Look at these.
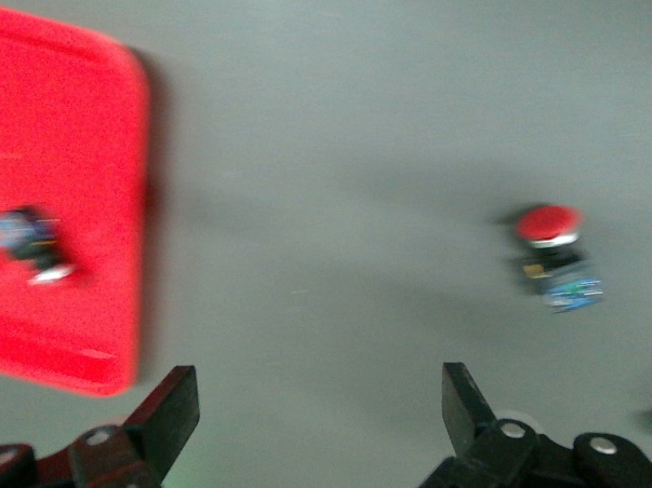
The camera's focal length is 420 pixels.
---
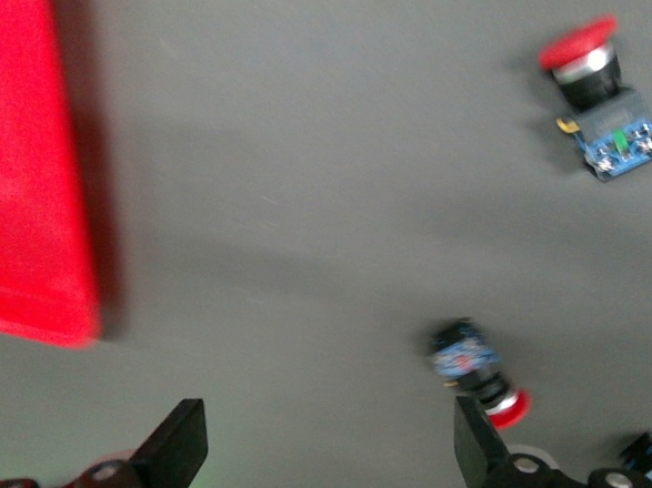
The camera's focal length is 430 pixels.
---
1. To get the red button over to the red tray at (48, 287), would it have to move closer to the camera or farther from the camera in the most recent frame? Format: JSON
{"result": "farther"}
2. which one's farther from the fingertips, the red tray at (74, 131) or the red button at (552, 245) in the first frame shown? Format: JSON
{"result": "red tray"}
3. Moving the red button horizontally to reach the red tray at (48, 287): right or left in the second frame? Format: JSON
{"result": "left"}
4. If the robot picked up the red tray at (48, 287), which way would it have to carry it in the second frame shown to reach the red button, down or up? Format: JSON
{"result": "up"}
